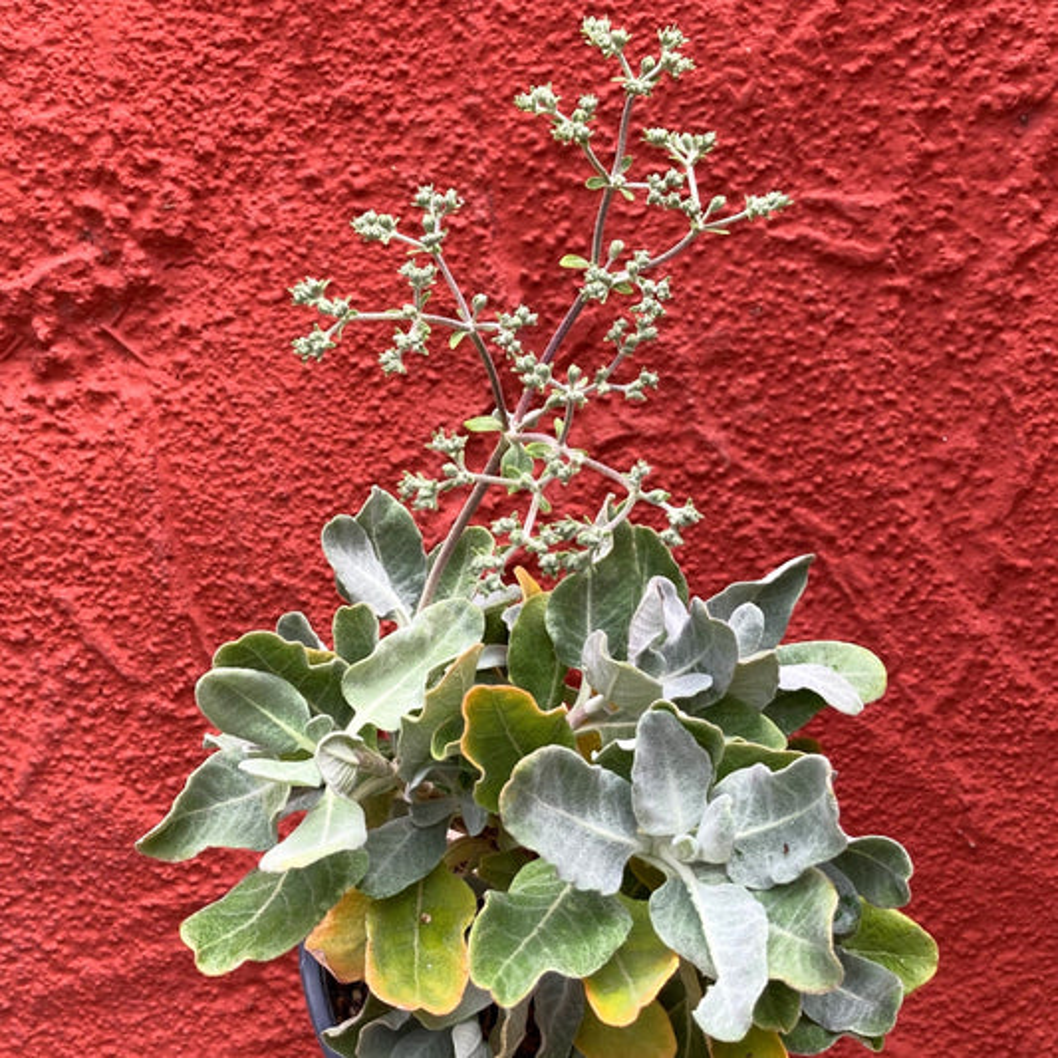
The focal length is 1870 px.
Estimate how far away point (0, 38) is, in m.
1.006
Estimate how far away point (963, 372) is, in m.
1.001
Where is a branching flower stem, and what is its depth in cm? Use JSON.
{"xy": [475, 338], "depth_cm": 77.1}
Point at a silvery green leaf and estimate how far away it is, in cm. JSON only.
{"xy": [268, 914], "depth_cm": 76.8}
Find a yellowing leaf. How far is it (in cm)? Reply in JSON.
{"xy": [421, 943], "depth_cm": 77.6}
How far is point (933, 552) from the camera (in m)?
1.029
